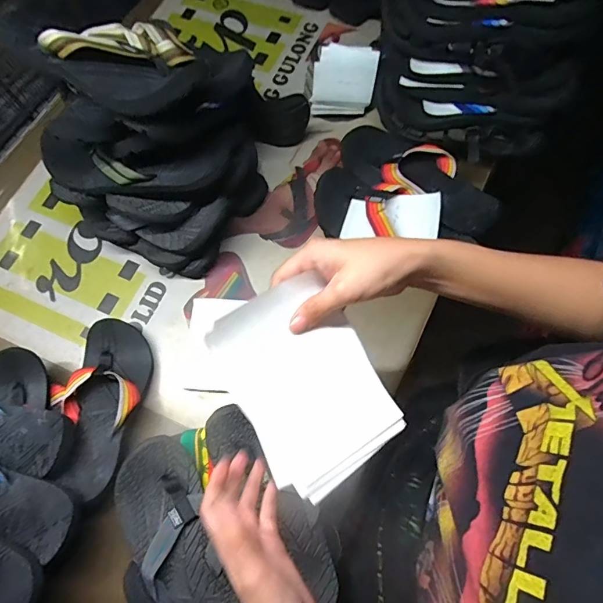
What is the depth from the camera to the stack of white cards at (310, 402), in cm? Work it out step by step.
Opposite edges: (197, 299), (326, 496)
Physical size across the view ≈ 19.3 cm
Size in pixels = √((326 - 197)² + (496 - 299)²) = 235 px
Focal length ≈ 420 px
Depth = focal length · physical size / size in pixels = 420 · 19.3 / 235 = 34.5 cm
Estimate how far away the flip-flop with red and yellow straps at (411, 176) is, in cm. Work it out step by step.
Opposite edges: (351, 130), (491, 226)
Physical size across the view ≈ 27.6 cm
Size in pixels = √((491 - 351)² + (226 - 130)²) = 170 px
Depth = focal length · physical size / size in pixels = 420 · 27.6 / 170 = 68.2 cm
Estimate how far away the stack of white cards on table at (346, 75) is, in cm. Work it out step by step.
Opposite edges: (306, 79), (376, 79)
Physical size across the view ≈ 13.8 cm
Size in pixels = 376 - 306 = 70 px
Depth = focal length · physical size / size in pixels = 420 · 13.8 / 70 = 82.8 cm
